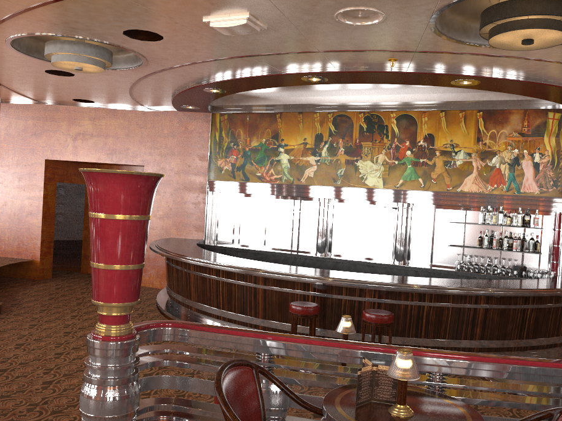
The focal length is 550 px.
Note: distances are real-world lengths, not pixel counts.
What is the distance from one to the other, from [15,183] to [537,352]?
9943mm

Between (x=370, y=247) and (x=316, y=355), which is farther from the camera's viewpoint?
(x=370, y=247)

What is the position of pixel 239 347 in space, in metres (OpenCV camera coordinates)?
(-0.21, 0.68, 2.70)

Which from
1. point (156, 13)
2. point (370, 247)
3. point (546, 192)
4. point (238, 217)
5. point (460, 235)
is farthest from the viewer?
point (238, 217)

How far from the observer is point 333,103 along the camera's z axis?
9.65m

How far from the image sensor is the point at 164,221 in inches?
428

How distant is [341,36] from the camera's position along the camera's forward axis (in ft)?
18.0

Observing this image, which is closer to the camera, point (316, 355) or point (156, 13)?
point (316, 355)

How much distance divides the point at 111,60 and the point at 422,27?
3.92 metres

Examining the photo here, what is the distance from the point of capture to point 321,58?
20.8 feet

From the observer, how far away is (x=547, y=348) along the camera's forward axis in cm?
703

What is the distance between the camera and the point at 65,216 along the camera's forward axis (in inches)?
786

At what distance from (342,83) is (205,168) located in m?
4.20

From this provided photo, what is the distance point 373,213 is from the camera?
378 inches

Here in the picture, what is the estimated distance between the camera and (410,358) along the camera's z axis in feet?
7.03

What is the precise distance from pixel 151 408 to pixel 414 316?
4375 mm

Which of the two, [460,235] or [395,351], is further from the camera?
[460,235]

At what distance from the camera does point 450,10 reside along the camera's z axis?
202 inches

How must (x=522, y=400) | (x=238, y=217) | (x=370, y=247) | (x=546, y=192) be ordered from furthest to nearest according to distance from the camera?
1. (x=238, y=217)
2. (x=370, y=247)
3. (x=546, y=192)
4. (x=522, y=400)

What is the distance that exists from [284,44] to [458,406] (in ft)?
14.8

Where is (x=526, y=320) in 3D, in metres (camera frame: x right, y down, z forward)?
(3.05, 1.36, 6.79)

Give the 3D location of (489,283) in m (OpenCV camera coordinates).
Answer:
(2.61, 0.91, 6.83)

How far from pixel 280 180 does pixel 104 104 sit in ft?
12.7
